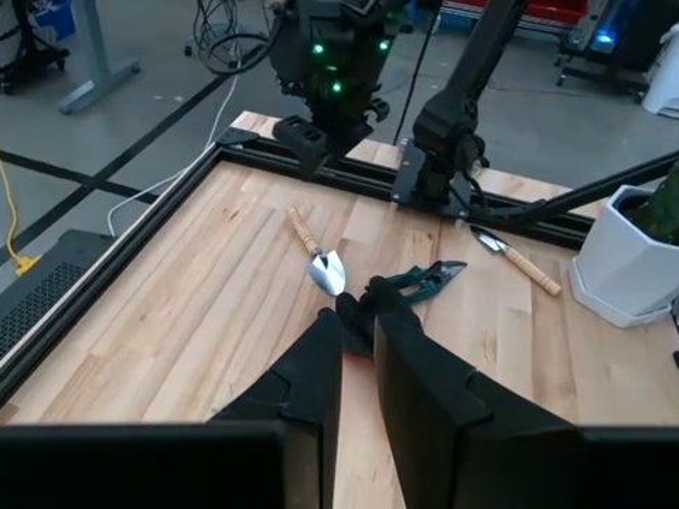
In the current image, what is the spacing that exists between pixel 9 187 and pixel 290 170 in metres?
1.851

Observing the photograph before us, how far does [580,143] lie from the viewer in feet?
9.480

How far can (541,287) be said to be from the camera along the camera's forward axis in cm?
66.3

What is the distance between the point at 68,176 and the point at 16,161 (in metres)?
0.291

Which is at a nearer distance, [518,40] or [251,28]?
[251,28]

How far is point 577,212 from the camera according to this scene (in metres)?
0.787

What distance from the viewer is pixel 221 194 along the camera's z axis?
72.9cm

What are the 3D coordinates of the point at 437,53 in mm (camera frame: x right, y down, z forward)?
(795, -1642, 3776)

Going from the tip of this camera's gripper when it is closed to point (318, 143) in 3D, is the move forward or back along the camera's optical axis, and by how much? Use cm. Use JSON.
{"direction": "forward", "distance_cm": 39.4}

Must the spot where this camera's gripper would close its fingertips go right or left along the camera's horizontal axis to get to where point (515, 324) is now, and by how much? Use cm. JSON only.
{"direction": "right", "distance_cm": 22.3}

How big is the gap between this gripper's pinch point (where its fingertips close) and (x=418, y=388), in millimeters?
38

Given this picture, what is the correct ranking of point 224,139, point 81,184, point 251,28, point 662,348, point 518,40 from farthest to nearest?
point 518,40 → point 251,28 → point 81,184 → point 224,139 → point 662,348

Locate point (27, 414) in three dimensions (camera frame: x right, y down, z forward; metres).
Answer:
(-0.308, 0.158, 0.431)

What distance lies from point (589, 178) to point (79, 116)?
2.856m

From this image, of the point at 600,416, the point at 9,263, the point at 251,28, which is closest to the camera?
the point at 600,416

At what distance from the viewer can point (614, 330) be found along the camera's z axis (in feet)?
2.041

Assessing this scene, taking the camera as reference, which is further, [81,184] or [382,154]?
[81,184]

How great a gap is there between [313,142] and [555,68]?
3.995 metres

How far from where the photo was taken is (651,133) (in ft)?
10.199

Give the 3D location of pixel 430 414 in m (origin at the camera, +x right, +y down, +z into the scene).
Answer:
(0.013, 0.024, 0.068)

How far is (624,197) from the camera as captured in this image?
61.3 centimetres

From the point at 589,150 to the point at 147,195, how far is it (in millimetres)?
2539

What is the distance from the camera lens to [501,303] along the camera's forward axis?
2.066 ft

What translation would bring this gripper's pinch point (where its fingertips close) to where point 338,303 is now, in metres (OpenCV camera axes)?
(-0.007, 0.041, 0.460)

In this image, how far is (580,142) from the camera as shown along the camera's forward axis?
9.533 ft

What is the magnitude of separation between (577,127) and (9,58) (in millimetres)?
3485
